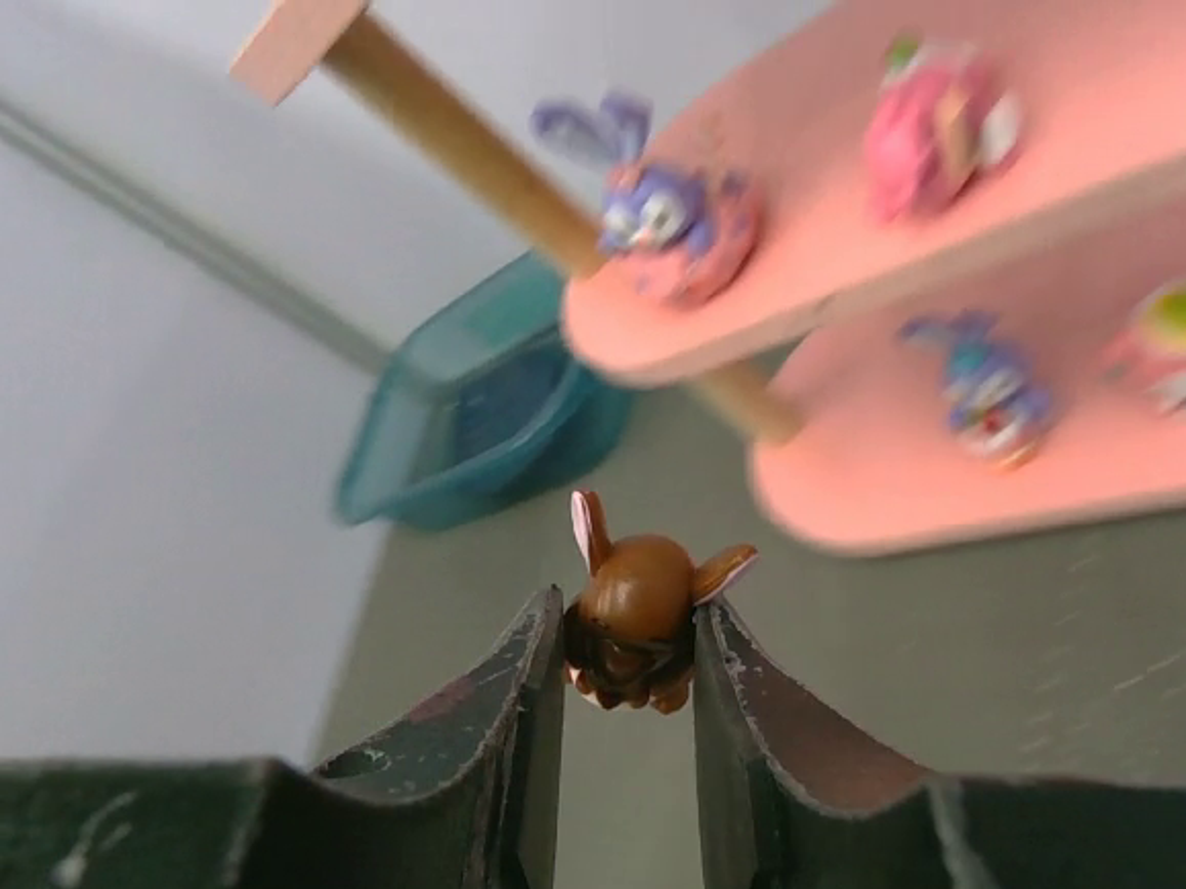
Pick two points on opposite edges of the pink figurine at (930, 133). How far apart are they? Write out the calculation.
True span ≈ 4.4 cm
Edge pixels: (869, 123), (1016, 149)
Span in the image = √((1016 - 869)² + (149 - 123)²) = 149 px
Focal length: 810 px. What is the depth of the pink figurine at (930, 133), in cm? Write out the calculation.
Distance = focal length · true span / span in the image = 810 · 4.4 / 149 = 23.9 cm
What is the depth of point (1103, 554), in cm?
36.1
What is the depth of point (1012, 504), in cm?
37.2
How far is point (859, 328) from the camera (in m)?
0.491
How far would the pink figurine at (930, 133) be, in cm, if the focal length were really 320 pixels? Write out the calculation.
Distance = focal length · true span / span in the image = 320 · 4.4 / 149 = 9.4 cm
